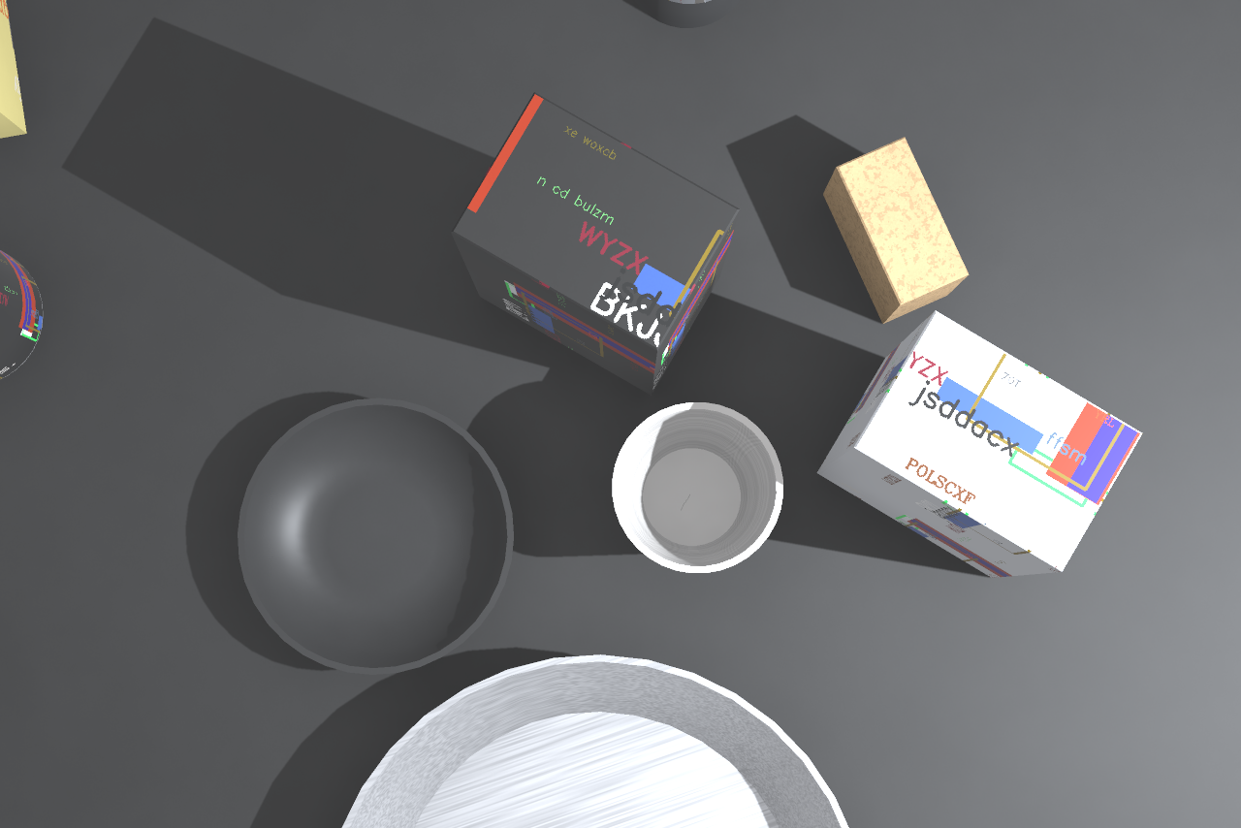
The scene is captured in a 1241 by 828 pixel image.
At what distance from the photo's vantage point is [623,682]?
926 millimetres

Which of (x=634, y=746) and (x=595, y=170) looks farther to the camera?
(x=634, y=746)

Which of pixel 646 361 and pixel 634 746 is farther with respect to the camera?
pixel 634 746

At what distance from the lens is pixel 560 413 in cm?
96.8

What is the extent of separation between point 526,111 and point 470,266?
0.298 ft

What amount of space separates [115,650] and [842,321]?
0.371m

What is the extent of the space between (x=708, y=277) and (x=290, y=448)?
216 mm

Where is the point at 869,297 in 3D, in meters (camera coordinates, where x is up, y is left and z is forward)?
(0.055, -0.117, 0.974)

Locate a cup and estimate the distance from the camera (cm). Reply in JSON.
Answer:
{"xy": [697, 488], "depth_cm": 96.1}

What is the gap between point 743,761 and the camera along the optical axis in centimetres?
94.1

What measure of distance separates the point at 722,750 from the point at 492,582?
5.15 inches

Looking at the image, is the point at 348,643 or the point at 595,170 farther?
the point at 348,643

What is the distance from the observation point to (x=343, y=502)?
0.961 metres

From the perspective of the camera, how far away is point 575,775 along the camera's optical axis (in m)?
0.949

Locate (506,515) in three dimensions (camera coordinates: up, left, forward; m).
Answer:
(-0.046, 0.052, 0.937)

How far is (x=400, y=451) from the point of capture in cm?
96.0

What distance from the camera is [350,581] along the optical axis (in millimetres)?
957

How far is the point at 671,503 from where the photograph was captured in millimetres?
960
